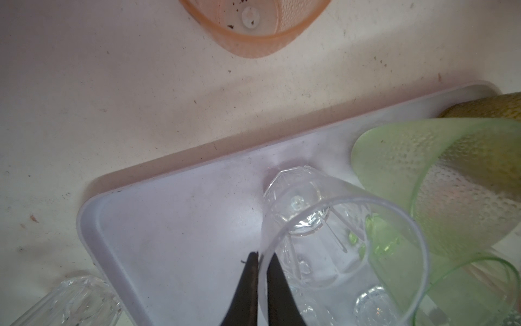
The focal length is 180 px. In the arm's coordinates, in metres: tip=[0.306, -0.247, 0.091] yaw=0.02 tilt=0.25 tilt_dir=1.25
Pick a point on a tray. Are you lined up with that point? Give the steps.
Tray: pixel (169, 232)
Where the gripper would land: (252, 198)
Error right in the image ≈ -0.079 m
Error up in the image ≈ -0.029 m
Image right, in the arm's axes = (cos(yaw), sin(yaw)) = (cos(0.02), sin(0.02)) = (1.000, 0.020)
Image up, in the arm's axes = (-sin(yaw), cos(yaw)) = (-0.020, 1.000)
Move = error right · image right + error up · image up = -0.079 · (1.000, 0.020) + (-0.029) · (-0.020, 1.000) = (-0.078, -0.031) m
New position = tip + move = (0.306, -0.247) + (-0.078, -0.031) = (0.228, -0.278) m
Length of the move = √((-0.078)² + (-0.031)²) = 0.084 m
Lined up (within 0.02 m)? 0.084 ≥ 0.02, so no
